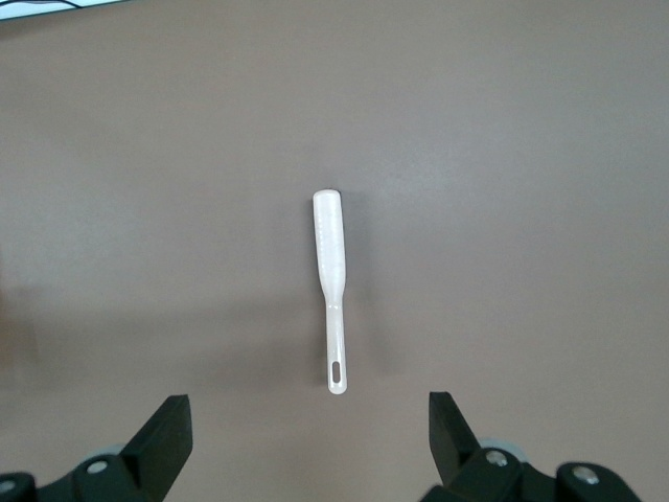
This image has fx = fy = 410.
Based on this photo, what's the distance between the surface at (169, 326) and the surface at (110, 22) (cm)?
around 47.1 centimeters

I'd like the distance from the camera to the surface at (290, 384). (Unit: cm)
around 62.5 centimeters

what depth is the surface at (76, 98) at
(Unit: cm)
around 61.5 centimeters

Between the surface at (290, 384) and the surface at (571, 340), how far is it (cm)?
around 43.0 centimeters

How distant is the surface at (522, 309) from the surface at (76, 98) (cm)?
around 74.8 centimeters

